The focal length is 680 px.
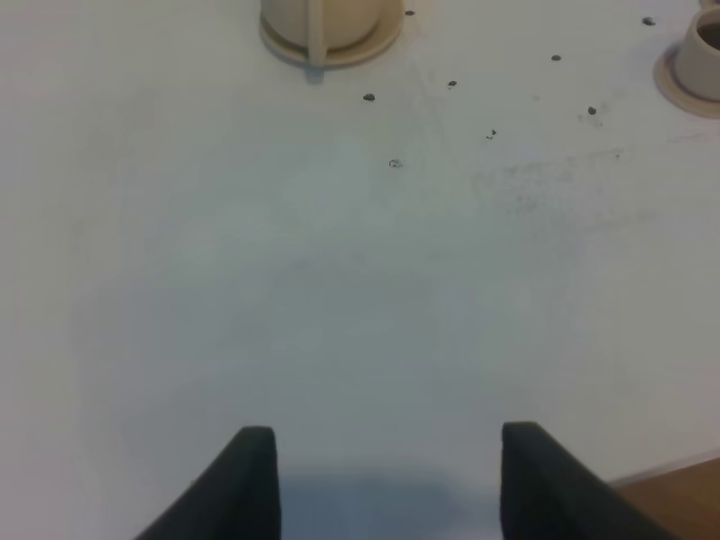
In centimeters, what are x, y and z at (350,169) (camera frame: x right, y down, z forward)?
(-0.5, -5.4, 38.7)

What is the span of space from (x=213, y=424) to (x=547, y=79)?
0.286 m

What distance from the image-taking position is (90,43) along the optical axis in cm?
46.6

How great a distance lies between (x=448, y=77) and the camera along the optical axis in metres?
0.430

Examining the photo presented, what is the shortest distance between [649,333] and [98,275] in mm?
270

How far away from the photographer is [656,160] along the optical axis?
0.380m

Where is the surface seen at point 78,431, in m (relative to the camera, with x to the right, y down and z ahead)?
(-0.122, 0.072, 0.301)

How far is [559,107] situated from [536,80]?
0.027 m

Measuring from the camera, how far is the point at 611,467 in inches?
11.12

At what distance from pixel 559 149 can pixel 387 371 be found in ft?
0.560

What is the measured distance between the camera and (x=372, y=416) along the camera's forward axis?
29.9 centimetres

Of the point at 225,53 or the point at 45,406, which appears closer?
the point at 45,406

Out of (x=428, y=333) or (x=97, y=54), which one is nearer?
(x=428, y=333)

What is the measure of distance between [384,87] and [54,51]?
224 millimetres

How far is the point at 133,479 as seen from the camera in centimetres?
28.8

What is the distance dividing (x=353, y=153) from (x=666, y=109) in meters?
0.184

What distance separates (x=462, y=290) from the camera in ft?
1.101

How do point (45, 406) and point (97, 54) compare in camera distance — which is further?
point (97, 54)

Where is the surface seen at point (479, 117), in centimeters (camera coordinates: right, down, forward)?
(7.2, -8.8, 40.7)

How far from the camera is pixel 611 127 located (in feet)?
1.303

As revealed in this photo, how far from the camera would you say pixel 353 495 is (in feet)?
0.918
